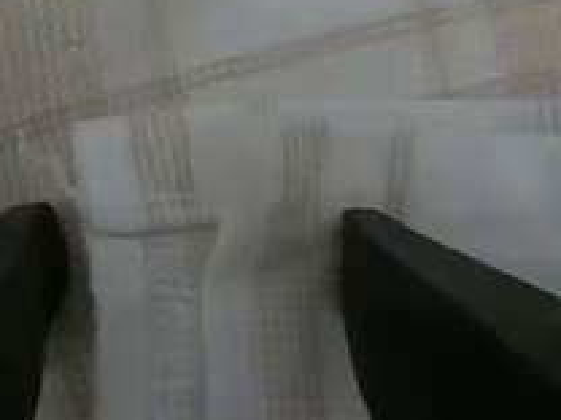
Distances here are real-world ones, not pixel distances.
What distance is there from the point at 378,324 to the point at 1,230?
42 millimetres

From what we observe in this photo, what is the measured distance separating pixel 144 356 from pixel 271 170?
29 mm

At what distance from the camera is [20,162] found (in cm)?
10.8

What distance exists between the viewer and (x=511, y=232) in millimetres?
125

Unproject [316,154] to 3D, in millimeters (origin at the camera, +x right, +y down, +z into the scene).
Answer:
(4, -7, 118)

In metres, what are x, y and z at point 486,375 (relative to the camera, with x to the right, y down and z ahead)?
(0.016, 0.013, 0.078)

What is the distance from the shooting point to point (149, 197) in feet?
0.363

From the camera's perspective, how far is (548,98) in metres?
0.131

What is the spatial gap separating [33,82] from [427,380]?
60 millimetres

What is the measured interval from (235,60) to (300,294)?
3.2 centimetres

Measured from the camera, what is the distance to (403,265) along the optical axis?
0.093 meters

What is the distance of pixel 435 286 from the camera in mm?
87

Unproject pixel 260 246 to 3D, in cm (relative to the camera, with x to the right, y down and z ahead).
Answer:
(-0.3, 0.5, 11.5)

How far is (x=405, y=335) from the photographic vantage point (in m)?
0.093

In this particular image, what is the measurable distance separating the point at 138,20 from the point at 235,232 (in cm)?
3.1

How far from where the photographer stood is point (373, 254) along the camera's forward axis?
9.9 centimetres

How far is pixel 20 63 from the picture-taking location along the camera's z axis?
109mm

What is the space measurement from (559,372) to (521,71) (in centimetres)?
6.8
